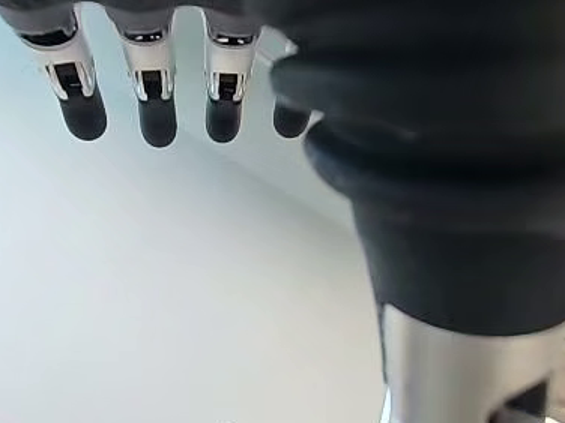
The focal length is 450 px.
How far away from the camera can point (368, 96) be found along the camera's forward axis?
0.198 feet

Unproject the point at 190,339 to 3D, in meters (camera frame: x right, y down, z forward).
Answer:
(-0.328, 0.451, 1.624)

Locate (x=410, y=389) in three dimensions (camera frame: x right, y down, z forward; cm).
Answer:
(2.5, 3.5, 9.5)

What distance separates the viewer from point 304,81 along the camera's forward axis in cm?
6.9

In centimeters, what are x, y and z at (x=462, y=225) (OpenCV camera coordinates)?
(2.4, 0.2, 6.3)

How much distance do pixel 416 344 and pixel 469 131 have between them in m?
0.044

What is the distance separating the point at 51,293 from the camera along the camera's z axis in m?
1.380

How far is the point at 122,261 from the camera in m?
1.540

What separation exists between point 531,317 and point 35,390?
4.976 ft

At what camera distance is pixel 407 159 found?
63 mm

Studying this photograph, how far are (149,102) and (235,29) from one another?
0.038 m

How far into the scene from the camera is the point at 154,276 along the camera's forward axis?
5.245ft

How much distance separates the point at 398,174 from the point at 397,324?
36 millimetres

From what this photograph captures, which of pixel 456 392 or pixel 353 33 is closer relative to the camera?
pixel 353 33

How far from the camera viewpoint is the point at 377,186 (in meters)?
0.066

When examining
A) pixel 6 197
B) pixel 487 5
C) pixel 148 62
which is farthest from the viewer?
pixel 6 197

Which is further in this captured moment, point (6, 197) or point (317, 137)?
point (6, 197)

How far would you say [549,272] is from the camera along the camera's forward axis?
68 mm

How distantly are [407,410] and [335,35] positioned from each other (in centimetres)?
7.8

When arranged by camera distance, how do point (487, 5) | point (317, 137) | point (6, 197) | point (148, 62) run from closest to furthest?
point (487, 5) < point (317, 137) < point (148, 62) < point (6, 197)

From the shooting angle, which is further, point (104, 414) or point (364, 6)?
point (104, 414)

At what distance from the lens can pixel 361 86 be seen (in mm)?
60

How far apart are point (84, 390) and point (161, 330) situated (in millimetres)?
294
